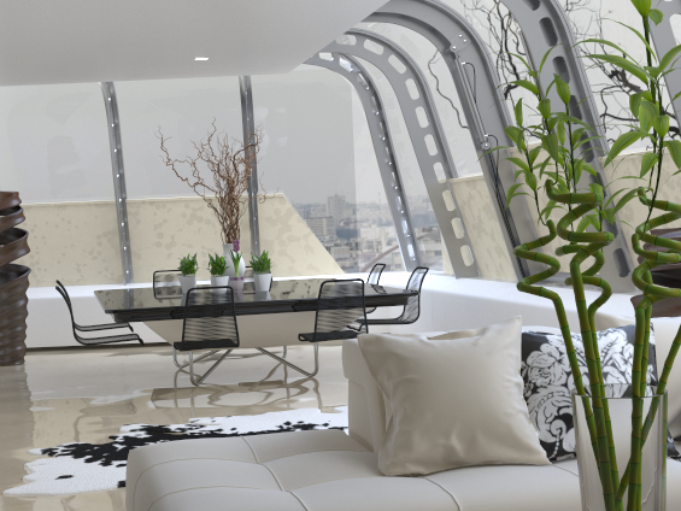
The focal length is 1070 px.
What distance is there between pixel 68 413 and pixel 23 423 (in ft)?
1.35

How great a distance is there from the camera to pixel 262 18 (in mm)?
8009

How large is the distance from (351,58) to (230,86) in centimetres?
143

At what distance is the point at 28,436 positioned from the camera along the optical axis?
7.10 metres

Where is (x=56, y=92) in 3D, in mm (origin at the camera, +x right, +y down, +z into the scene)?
(-3237, -1859, 12052)

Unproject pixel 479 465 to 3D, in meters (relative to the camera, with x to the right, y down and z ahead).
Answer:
(0.47, 0.72, 3.68)

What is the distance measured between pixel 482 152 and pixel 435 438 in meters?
5.94

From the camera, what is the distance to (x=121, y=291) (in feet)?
34.6

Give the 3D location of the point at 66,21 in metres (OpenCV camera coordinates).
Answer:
(-2.01, -1.72, 7.76)

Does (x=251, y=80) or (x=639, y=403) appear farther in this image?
(x=251, y=80)

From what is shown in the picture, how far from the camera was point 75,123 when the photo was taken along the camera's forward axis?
40.2 ft

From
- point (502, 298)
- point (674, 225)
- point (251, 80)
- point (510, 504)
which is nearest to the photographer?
point (510, 504)

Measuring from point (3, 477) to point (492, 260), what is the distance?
5806 millimetres

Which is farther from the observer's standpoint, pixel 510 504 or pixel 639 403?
pixel 510 504

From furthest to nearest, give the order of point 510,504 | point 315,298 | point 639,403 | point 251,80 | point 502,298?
point 251,80
point 502,298
point 315,298
point 510,504
point 639,403

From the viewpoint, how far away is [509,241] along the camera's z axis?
30.8 feet

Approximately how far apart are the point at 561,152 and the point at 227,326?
6.52m

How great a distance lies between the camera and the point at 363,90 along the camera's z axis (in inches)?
473

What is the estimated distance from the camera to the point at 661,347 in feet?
13.3

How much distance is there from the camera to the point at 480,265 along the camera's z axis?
10.9m

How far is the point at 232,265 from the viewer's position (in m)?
9.74

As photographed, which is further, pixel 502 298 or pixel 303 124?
pixel 303 124

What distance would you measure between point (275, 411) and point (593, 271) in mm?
5453
